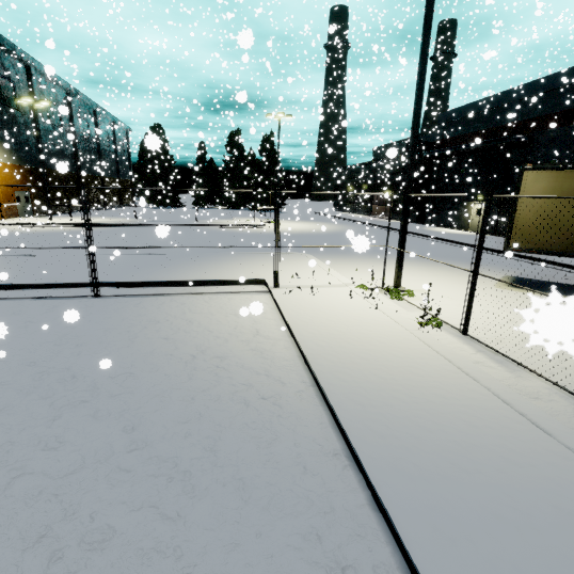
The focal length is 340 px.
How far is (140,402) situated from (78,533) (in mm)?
1990

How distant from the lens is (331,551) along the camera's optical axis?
294 centimetres

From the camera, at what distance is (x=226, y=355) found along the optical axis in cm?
640

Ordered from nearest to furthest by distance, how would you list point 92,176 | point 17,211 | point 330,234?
point 330,234
point 17,211
point 92,176

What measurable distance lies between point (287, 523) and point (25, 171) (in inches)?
1713

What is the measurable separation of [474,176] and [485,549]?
33.9 m

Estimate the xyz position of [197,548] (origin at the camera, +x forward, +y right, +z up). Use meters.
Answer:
(2.91, -0.77, -2.25)

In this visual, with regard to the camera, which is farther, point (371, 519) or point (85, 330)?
point (85, 330)

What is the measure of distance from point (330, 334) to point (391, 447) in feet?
10.9

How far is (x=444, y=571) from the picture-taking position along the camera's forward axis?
267 centimetres

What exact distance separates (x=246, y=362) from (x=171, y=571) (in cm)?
358

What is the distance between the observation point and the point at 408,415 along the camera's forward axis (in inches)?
180

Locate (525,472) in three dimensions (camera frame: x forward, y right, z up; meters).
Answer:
(3.69, 2.55, -1.99)

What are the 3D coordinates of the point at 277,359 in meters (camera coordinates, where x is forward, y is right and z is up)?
(6.35, -0.17, -1.35)

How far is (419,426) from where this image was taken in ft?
14.3

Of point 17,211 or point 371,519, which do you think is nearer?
point 371,519

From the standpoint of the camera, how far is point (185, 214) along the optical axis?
44292 millimetres

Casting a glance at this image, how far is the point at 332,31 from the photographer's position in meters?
5.18

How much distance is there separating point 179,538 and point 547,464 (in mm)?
3911

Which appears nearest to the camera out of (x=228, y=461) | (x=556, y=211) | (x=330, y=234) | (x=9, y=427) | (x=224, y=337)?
(x=228, y=461)

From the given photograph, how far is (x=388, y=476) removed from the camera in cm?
356

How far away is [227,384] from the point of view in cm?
543

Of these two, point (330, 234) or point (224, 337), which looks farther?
point (330, 234)
